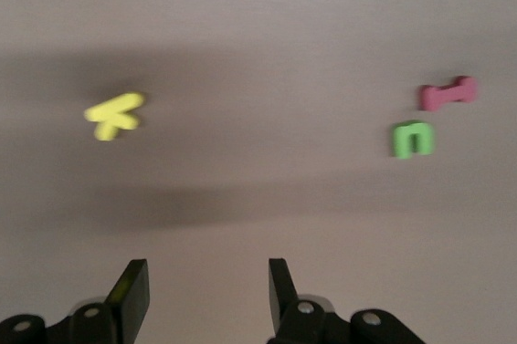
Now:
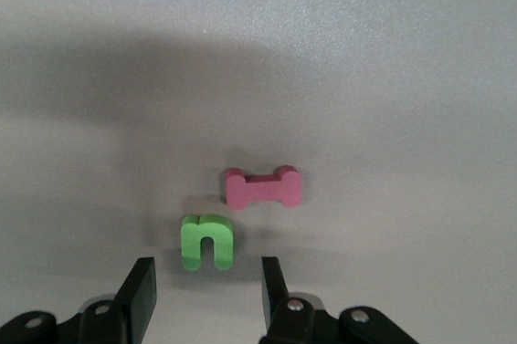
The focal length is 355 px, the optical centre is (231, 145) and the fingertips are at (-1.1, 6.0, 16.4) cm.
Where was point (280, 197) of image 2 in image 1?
[461, 98]
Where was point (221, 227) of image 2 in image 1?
[424, 125]
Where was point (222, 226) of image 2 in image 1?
[425, 124]
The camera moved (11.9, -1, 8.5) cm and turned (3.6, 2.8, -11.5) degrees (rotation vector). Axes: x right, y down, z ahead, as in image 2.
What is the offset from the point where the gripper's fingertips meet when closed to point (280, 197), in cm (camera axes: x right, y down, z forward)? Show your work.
Match in image 1: (461, 98)
Lens distortion: small
Without the rotation = (461, 98) rotated by (-3.6, -2.8, 11.5) degrees = (439, 165)
Disparity in x = 439 - 280 = 159 px
Pixels from centre = 439 - 231 = 208 px
Depth = (focal length * move right - pixels from centre * move ahead) / disparity = (355 * 11.9 - 208 * 8.5) / 159 = (4224.5 - 1768) / 159 = 2456.5 / 159 = 15.4 cm
Right of the camera = (x - centre x) * depth / focal length = (280 - 231) * 15.4 / 355 = 2.1 cm
Down from the camera = (y - centre y) * depth / focal length = (197 - 145) * 15.4 / 355 = 2.3 cm
Offset = (right, down, depth) - fingertips = (2.1, 2.3, 15.4) - (-1.1, 6.0, 16.4) = (3.2, -3.7, -1.0) cm
Would closing now pinch that exact spot? no
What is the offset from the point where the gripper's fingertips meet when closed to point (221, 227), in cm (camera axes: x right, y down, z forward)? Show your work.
Match in image 1: (424, 125)
Lens distortion: small
Without the rotation = (424, 125) rotated by (-3.6, -2.8, 11.5) degrees = (400, 184)
Disparity in x = 400 - 221 = 179 px
Pixels from centre = 400 - 231 = 169 px
Depth = (focal length * move right - pixels from centre * move ahead) / disparity = (355 * 11.9 - 169 * 8.5) / 179 = (4224.5 - 1436.5) / 179 = 2788 / 179 = 15.6 cm
Right of the camera = (x - centre x) * depth / focal length = (221 - 231) * 15.6 / 355 = -0.4 cm
Down from the camera = (y - centre y) * depth / focal length = (227 - 145) * 15.6 / 355 = 3.6 cm
Offset = (right, down, depth) - fingertips = (-0.4, 3.6, 15.6) - (-1.1, 6.0, 16.4) = (0.7, -2.4, -0.8) cm
Would closing now pinch that exact spot? no
